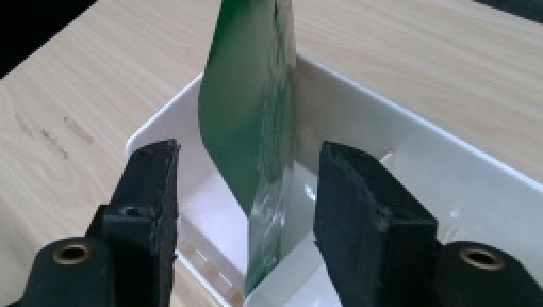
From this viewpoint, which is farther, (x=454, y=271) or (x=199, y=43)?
(x=199, y=43)

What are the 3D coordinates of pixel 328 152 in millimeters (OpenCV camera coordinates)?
(11, 0, 99)

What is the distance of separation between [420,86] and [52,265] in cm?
36.1

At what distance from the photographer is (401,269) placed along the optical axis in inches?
3.01

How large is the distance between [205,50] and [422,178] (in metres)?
0.24

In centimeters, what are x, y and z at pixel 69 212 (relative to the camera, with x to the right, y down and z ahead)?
(-17.0, 4.9, 36.9)

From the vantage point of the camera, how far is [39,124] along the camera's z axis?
0.42m

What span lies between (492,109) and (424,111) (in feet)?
0.15

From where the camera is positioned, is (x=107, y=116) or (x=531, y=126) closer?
(x=531, y=126)

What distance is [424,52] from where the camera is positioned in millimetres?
400

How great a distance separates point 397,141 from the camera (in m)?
0.29

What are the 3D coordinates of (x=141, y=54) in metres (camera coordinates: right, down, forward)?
(-0.131, -0.100, 0.452)

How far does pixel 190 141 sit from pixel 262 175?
0.16 m

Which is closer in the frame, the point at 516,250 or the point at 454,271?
the point at 454,271

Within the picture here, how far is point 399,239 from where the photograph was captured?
74mm

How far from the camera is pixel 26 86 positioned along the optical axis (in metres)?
0.46

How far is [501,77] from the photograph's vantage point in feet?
1.24

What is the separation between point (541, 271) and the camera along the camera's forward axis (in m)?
0.27

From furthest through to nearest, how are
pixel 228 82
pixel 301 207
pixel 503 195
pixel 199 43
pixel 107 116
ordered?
pixel 199 43 > pixel 107 116 > pixel 301 207 > pixel 503 195 > pixel 228 82

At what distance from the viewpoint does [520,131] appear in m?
0.35

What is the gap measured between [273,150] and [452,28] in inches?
10.93

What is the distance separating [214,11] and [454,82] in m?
0.23

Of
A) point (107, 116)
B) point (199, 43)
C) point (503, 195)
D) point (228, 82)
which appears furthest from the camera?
point (199, 43)
